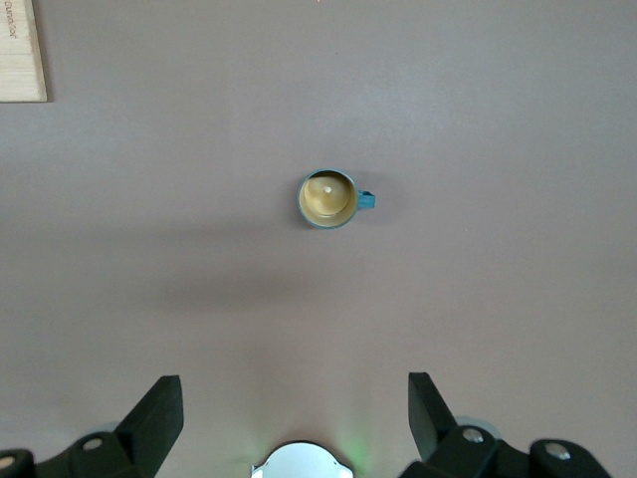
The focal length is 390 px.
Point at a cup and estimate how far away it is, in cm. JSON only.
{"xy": [330, 198], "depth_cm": 59.1}
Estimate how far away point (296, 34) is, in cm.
55.9
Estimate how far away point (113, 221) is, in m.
0.62
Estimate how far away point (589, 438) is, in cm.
69.6
